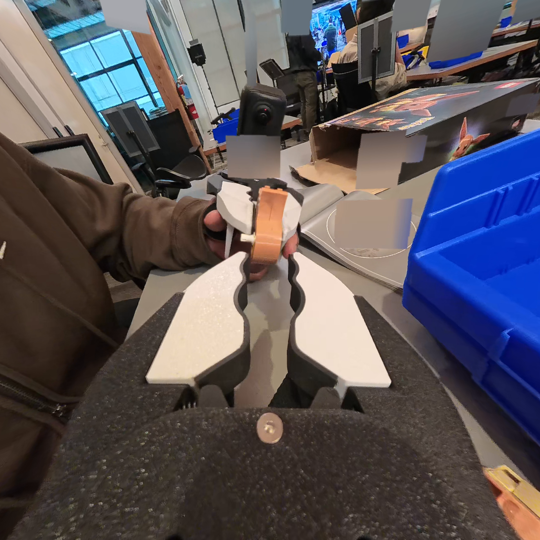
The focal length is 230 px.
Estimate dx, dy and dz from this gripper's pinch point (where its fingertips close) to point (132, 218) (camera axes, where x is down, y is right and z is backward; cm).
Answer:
(-7.5, -22.0, -21.9)

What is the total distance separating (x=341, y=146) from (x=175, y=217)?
45.8cm

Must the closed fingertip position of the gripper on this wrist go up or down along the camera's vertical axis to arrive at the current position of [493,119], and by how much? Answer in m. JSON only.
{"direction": "up", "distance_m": 0.237}

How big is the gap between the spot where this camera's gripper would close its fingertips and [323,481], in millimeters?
113

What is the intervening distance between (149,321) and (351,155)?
1.918ft

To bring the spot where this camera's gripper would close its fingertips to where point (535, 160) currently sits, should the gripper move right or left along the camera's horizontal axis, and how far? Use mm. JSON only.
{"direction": "right", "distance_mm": 154}

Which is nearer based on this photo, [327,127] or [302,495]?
[302,495]

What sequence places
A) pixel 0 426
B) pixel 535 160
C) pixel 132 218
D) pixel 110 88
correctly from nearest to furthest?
pixel 535 160
pixel 0 426
pixel 132 218
pixel 110 88

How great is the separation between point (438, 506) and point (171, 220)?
37.3 centimetres

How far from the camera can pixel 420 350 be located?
0.18 metres

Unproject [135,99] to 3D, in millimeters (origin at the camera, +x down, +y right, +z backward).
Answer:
(-3599, -2841, -4772)

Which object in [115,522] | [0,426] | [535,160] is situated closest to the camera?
[115,522]

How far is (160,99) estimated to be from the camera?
4.84 m

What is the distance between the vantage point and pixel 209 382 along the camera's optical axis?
0.07 meters

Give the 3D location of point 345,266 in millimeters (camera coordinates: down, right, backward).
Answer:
(-4, 89, -268)

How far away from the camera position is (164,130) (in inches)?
85.54

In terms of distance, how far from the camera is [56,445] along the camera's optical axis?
19.7cm

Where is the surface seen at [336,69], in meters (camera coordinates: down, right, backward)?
(-1.692, 0.563, -1.910)

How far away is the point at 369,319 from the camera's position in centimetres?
8.4

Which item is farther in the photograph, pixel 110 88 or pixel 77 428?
pixel 110 88

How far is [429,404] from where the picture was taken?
2.32 inches

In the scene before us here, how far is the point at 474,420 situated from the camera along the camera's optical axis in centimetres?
14.1

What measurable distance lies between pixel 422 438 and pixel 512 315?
0.319 feet

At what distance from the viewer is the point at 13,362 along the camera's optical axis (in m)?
0.18

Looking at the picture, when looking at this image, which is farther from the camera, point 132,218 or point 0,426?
point 132,218

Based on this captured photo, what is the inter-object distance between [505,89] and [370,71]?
5.342 feet

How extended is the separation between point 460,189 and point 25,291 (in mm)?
354
